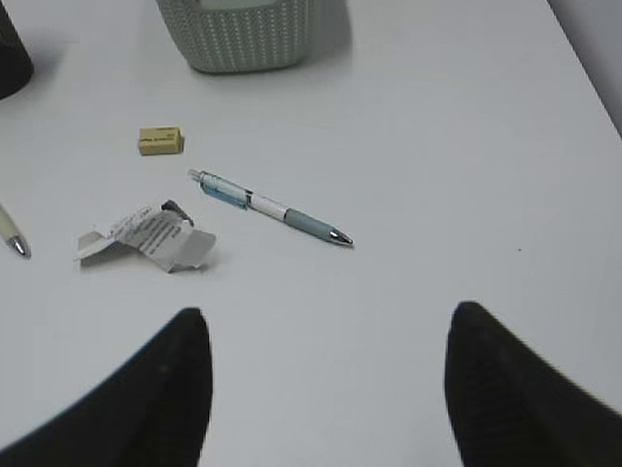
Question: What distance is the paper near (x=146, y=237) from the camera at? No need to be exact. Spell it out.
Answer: Forty centimetres

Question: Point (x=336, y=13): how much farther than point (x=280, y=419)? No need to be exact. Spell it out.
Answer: Twenty-five centimetres

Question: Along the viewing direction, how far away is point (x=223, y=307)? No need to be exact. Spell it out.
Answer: Thirty-nine centimetres

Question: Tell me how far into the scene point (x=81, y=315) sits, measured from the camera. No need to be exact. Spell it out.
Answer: Forty centimetres

